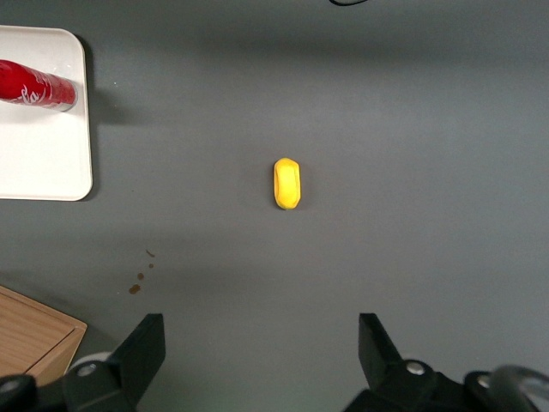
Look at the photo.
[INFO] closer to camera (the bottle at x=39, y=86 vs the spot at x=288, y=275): The bottle at x=39, y=86
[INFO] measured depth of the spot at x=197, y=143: 55 centimeters
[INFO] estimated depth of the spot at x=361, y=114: 55 centimeters
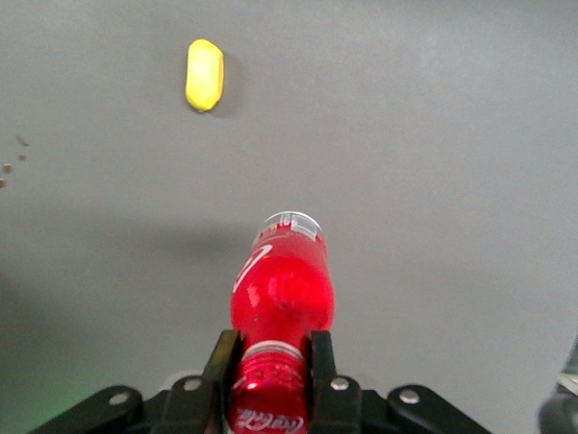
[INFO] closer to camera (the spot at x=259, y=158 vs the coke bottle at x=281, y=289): The coke bottle at x=281, y=289
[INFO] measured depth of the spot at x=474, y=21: 51 centimeters
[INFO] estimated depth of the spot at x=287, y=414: 12 centimeters
